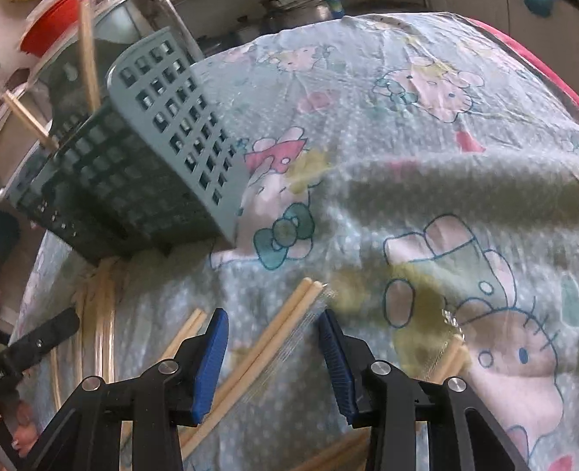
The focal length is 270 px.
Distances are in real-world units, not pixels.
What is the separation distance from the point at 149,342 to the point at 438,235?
17.5 centimetres

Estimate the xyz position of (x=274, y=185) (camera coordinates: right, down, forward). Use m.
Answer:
(-0.009, -0.032, 0.167)

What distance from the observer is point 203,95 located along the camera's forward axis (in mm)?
141

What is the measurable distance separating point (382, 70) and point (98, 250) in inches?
12.38

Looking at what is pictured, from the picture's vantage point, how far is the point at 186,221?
0.148 m

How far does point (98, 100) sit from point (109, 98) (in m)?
0.074

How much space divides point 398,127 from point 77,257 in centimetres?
33.4

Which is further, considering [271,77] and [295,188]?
[271,77]

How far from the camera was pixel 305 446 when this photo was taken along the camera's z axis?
0.086 meters

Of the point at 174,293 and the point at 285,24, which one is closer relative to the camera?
the point at 174,293

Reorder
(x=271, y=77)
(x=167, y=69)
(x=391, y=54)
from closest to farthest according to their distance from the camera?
(x=167, y=69), (x=391, y=54), (x=271, y=77)

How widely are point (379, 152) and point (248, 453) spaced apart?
0.181 meters

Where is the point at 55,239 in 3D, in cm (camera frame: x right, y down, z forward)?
(-35.9, -0.1, 29.2)

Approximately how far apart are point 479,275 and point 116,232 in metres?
0.227

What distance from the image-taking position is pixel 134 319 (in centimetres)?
15.3

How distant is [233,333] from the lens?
126 millimetres

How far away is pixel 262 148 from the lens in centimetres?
20.0

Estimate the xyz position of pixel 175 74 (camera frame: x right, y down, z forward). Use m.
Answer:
(-0.059, -0.088, 0.114)

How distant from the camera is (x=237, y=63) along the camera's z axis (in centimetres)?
35.9

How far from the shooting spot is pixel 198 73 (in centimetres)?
41.5

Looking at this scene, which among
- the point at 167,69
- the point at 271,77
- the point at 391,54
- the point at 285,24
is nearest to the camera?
the point at 167,69

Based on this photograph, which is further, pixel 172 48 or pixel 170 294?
pixel 170 294

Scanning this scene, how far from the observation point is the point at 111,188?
12.3 cm
